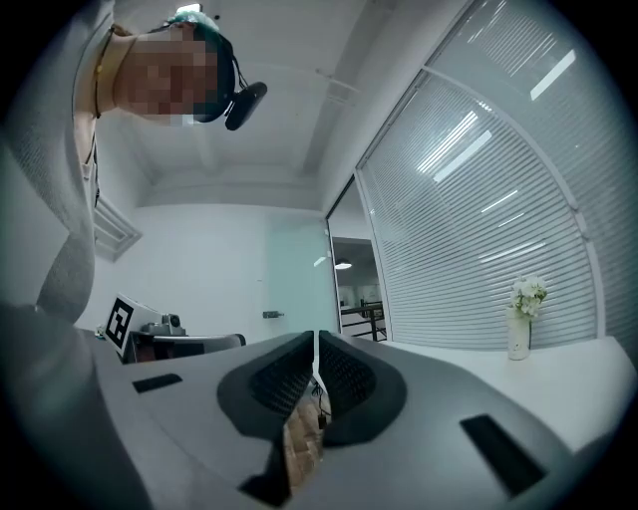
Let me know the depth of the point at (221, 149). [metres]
1.87

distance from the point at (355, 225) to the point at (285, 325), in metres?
1.93

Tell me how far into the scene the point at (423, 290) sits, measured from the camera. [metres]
0.74

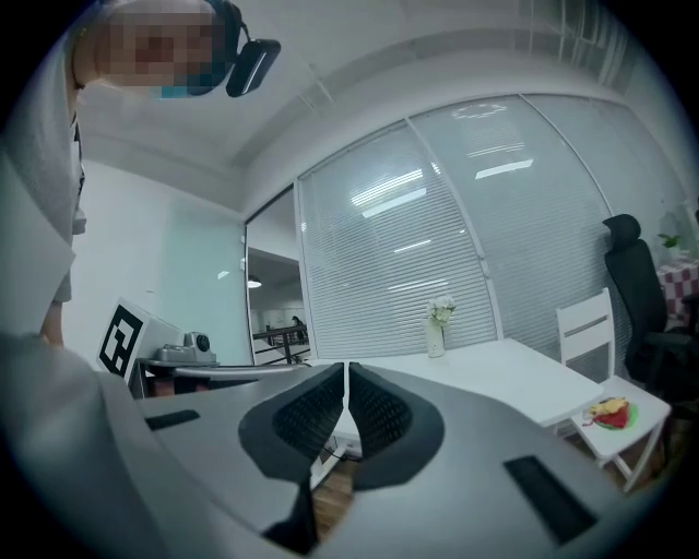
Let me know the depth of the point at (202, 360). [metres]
0.12

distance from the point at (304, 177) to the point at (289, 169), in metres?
0.27

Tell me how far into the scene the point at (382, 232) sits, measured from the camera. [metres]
0.97

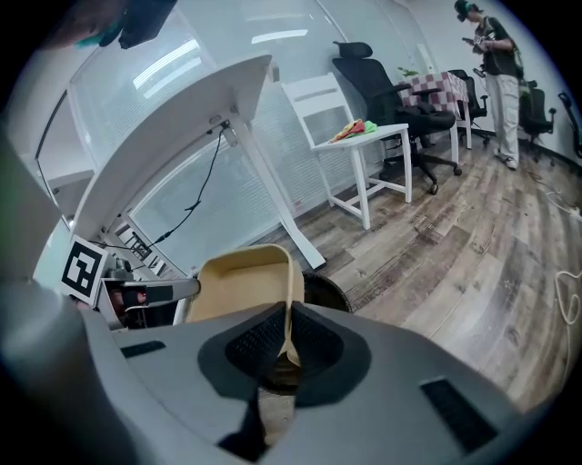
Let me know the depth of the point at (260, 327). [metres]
0.08

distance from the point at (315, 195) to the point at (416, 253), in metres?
0.78

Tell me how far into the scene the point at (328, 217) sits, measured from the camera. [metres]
0.88

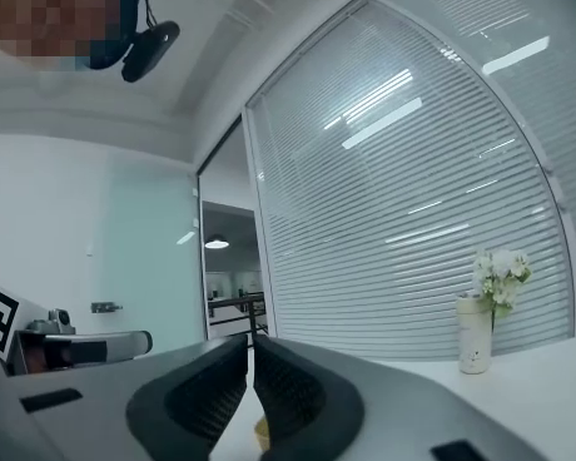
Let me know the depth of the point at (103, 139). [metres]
1.24

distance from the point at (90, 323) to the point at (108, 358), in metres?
1.46

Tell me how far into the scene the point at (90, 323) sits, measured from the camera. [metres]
0.79

